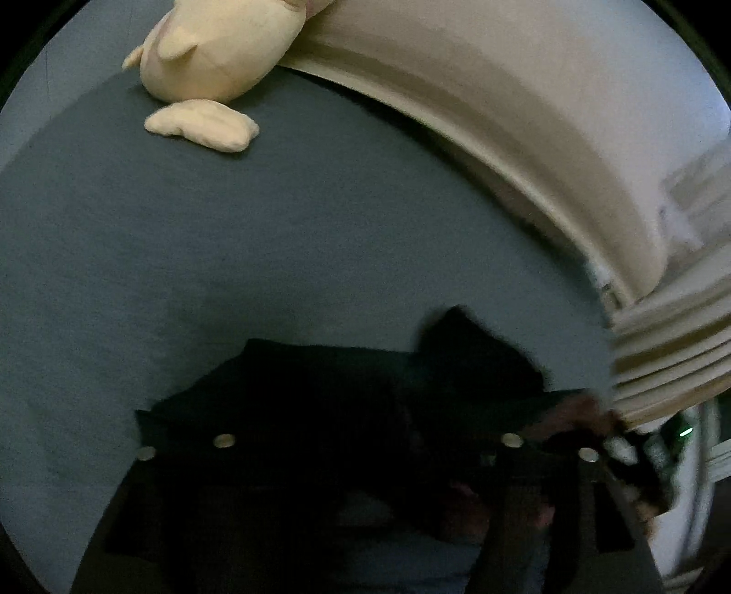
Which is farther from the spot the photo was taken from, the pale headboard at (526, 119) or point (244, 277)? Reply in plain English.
The pale headboard at (526, 119), I'd say.
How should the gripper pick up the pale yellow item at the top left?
Grip it gently around its body, since it looks soft and would squash easily.
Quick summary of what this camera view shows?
A dim view of a blue-grey fabric surface with a pale yellow plush-looking item near a curved cream panel, and a dark bundle by the gripper.
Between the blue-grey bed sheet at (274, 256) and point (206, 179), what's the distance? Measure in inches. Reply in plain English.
I'd say 3.8 inches.
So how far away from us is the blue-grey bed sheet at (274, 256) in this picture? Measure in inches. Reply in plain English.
Approximately 7.9 inches.
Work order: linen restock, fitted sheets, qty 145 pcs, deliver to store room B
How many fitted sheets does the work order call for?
145 pcs
